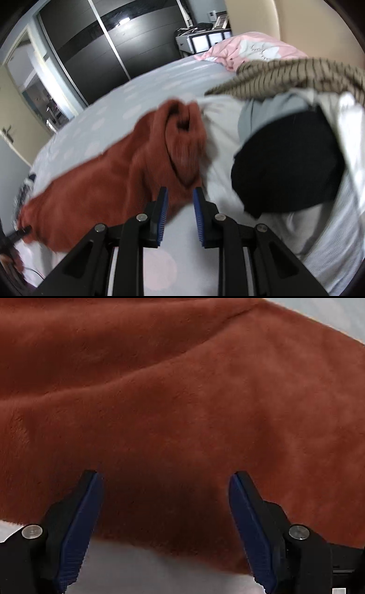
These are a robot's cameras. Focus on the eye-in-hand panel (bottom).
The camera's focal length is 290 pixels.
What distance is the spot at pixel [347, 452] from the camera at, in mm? 193 mm
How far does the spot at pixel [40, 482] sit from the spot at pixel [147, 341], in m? 0.113 m
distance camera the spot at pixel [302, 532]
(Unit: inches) 3.2 in
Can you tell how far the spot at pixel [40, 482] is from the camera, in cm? 13.0 cm
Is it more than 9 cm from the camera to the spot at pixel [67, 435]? Yes
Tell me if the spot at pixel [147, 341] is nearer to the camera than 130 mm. No
